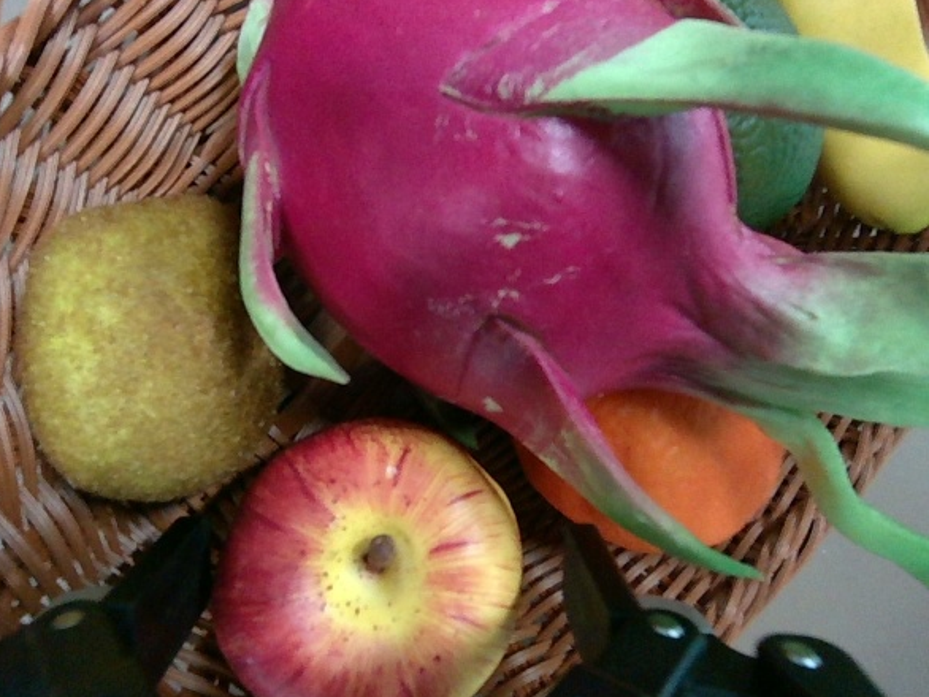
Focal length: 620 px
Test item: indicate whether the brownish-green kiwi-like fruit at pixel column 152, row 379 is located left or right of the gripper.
Left
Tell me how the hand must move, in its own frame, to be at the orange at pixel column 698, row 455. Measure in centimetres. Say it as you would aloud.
Eight centimetres to the right, then three centimetres up, then one centimetre back
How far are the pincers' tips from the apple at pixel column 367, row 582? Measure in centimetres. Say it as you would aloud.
Four centimetres
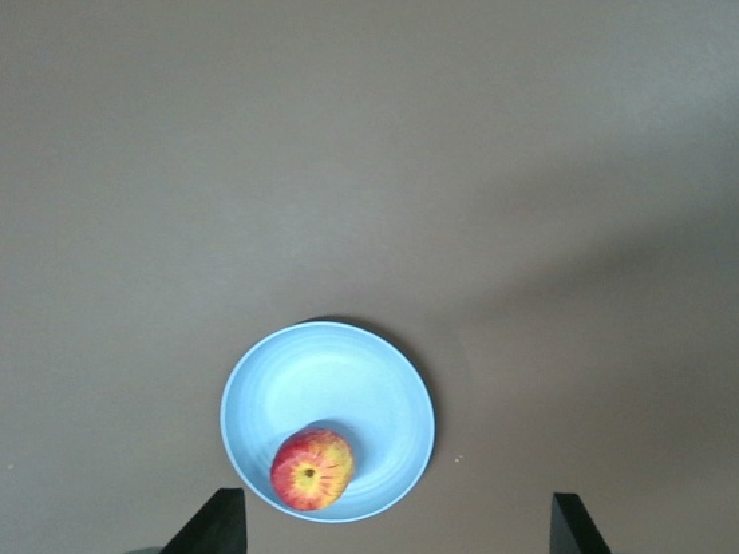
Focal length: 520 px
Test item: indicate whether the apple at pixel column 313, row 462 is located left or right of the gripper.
Left
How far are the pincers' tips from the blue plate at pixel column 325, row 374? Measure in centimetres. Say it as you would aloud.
Thirty-four centimetres
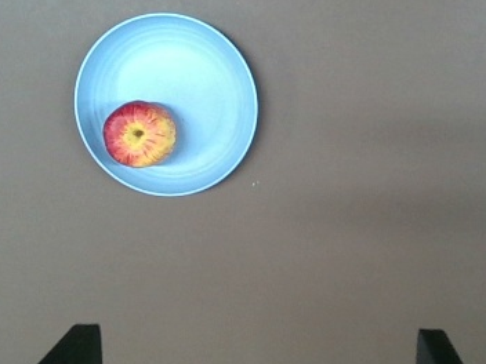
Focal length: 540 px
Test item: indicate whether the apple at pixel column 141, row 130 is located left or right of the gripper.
Left
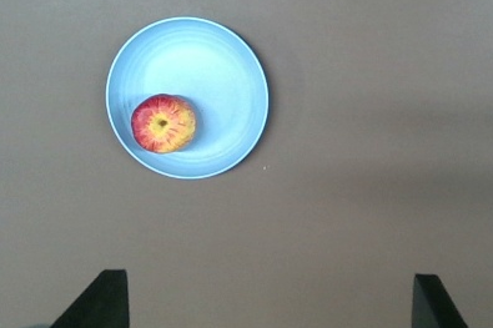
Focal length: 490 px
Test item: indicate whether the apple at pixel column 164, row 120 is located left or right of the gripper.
Left
